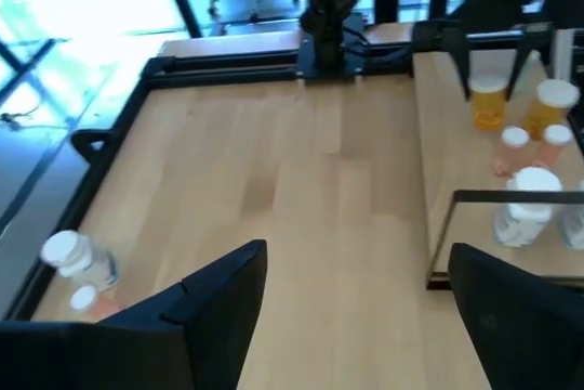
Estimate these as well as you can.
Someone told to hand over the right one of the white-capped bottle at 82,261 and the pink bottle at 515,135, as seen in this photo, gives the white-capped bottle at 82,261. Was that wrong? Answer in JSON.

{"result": "yes"}

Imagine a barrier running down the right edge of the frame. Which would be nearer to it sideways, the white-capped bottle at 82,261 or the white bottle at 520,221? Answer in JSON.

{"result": "the white bottle"}

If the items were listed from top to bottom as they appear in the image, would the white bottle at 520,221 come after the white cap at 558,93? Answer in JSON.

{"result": "yes"}

